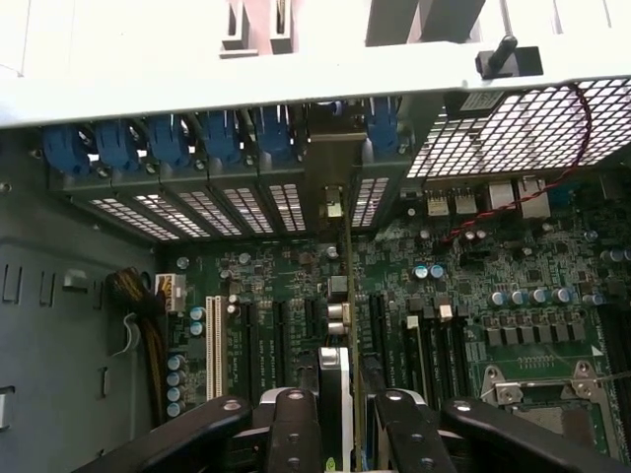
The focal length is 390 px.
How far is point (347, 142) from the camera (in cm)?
14.2
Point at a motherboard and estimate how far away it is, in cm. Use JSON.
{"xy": [513, 295], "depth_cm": 23.9}
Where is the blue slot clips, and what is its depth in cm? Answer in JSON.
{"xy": [168, 143], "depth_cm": 14.6}
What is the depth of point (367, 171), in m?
0.160
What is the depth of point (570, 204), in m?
0.258
